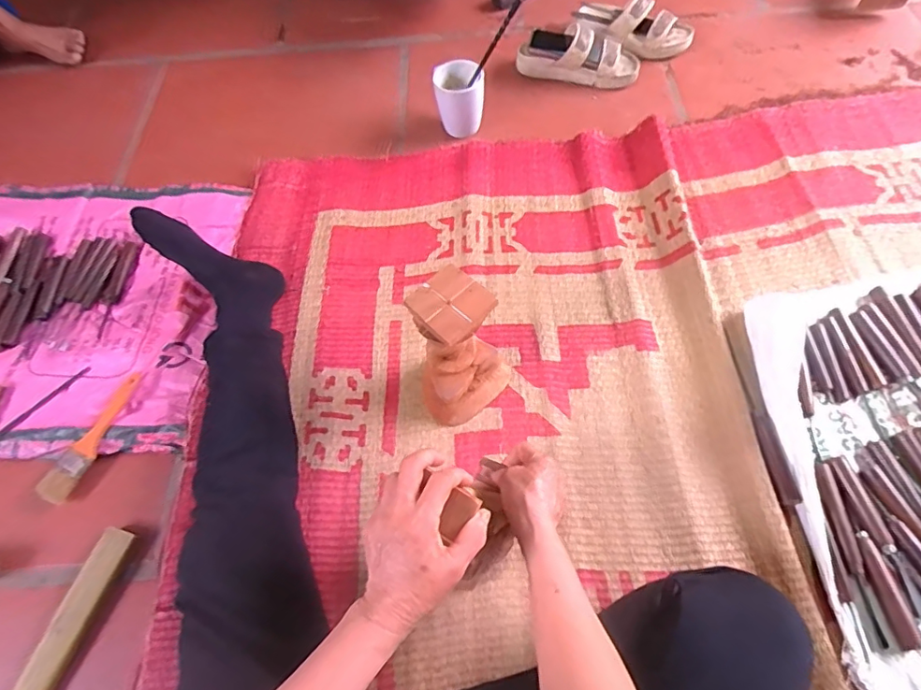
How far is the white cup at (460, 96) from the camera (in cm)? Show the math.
Edges: (458, 59), (458, 139)
Real size ≈ 14.2 cm
Size in the image = 139 - 59 = 80 px
Focal length ≈ 530 px
Depth = focal length · real size / size in the image = 530 · 14.2 / 80 = 94.1 cm
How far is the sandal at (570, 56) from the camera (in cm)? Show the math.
Edges: (518, 49), (640, 68)
Real size ≈ 23.8 cm
Size in the image = √((640 - 518)² + (68 - 49)²) = 123 px
Depth = focal length · real size / size in the image = 530 · 23.8 / 123 = 102.6 cm
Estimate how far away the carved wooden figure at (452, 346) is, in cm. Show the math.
Edges: (444, 267), (475, 416)
Real size ≈ 19.3 cm
Size in the image = √((475 - 444)² + (416 - 267)²) = 152 px
Depth = focal length · real size / size in the image = 530 · 19.3 / 152 = 67.3 cm
